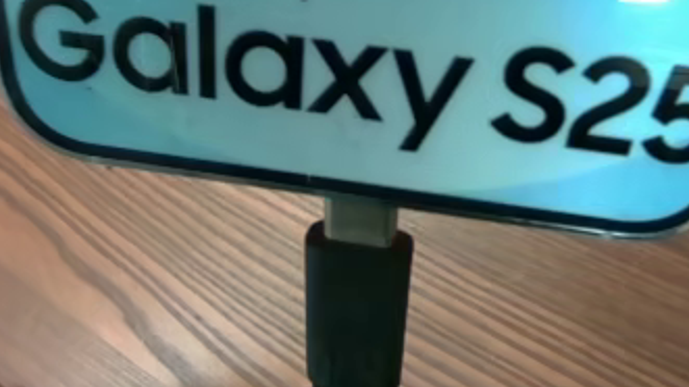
[request] Pick the farther one: point (105, 315) or point (342, 165). Tell me briefly.
[reply] Point (105, 315) is deeper.
[request] What's the distance from my viewpoint to point (513, 373)? No need to be exact. Tell me briefly.
[reply] Around 31 centimeters.
[request] Find the distance between point (363, 46) and point (28, 331). No need to be exact. Tell me briefly.
[reply] I get 48 centimeters.
[request] Point (28, 331) — depth? No need to be exact. Tell me briefly.
[reply] 47 centimeters from the camera.
[request] In this picture, how far from the camera is point (513, 123)? No need to be exact. Tell me briefly.
[reply] It's roughly 6 centimeters from the lens.
[request] Find the distance between point (363, 46) and the camera. No need to be exact. Tell me briefly.
[reply] Maybe 6 centimeters.
[request] how far is it point (513, 373) to point (342, 165)
No need to be exact. Tell me briefly.
[reply] Best guess: 27 centimeters.
[request] Along the viewing direction, how far away is point (184, 61)? No need to be exact. Tell me briefly.
[reply] Its depth is about 6 centimeters.
